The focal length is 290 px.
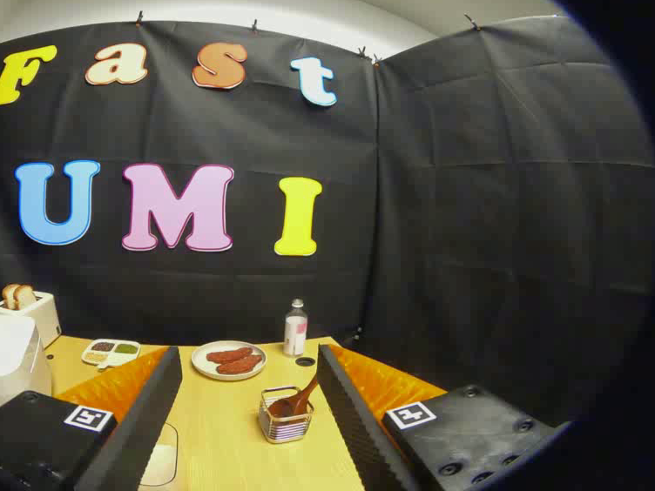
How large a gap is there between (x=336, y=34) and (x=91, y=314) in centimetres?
192.4

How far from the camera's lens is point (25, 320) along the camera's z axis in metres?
0.292

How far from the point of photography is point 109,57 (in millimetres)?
539

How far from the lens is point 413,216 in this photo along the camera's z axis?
3.589 feet

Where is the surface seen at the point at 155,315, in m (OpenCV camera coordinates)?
(-0.541, 0.276, 0.760)

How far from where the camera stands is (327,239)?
1095 mm

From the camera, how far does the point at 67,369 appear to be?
1.307 feet

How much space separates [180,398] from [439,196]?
1.083 m

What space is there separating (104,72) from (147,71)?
0.538 ft

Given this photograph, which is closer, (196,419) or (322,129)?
(196,419)

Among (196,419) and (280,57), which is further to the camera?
(280,57)

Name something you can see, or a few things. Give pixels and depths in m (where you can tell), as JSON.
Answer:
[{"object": "wire chopstick holder", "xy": [289, 425]}, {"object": "small bottle", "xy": [295, 327], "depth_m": 0.744}]

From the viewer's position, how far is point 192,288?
824mm

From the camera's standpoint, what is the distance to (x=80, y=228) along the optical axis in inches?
23.51

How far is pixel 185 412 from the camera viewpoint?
0.423m

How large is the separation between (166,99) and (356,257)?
1.006m

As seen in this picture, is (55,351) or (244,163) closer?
(55,351)

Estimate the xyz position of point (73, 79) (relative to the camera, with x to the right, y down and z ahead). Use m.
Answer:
(-0.813, -0.657, 0.481)
